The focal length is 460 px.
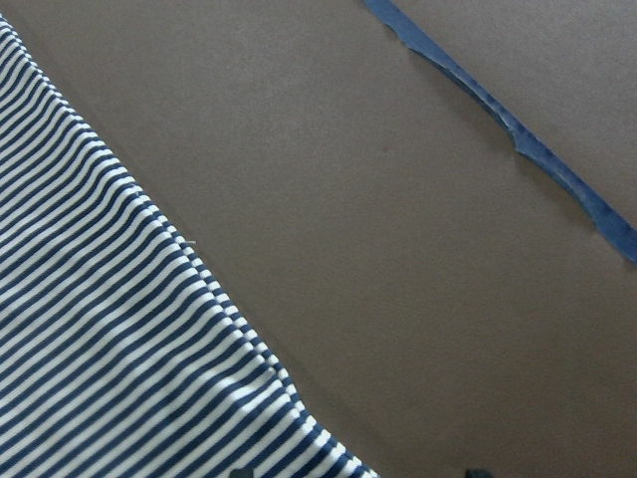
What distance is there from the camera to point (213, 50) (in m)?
0.217

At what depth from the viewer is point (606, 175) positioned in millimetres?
175

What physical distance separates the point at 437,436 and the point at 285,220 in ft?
0.322

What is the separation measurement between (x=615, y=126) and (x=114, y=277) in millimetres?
209

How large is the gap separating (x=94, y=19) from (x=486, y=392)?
0.250 metres

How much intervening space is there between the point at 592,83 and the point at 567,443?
0.453 ft

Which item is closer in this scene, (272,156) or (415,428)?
(415,428)

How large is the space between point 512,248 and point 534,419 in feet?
0.197

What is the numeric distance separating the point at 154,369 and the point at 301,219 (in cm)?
8.0

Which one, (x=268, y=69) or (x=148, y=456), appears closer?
(x=148, y=456)

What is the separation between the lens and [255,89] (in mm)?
208

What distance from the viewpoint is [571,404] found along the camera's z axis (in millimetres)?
156

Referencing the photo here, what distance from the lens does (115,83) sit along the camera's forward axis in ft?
0.724

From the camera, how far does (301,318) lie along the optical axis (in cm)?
17.7

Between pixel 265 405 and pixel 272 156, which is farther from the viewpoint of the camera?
pixel 272 156

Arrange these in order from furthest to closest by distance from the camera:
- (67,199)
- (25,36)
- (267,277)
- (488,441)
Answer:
(25,36) > (67,199) > (267,277) > (488,441)

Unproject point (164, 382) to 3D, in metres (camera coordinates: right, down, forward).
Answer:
(-0.057, 0.054, 0.171)

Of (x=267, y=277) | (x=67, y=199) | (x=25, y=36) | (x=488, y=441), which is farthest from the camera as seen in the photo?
(x=25, y=36)

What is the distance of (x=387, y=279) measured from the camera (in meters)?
0.176

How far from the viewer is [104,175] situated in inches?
7.91

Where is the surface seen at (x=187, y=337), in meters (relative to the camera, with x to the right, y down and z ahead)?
(-0.051, 0.038, 0.176)

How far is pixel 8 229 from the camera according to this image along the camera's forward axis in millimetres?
203

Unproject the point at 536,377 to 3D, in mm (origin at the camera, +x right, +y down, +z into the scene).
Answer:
(75, 49, 160)
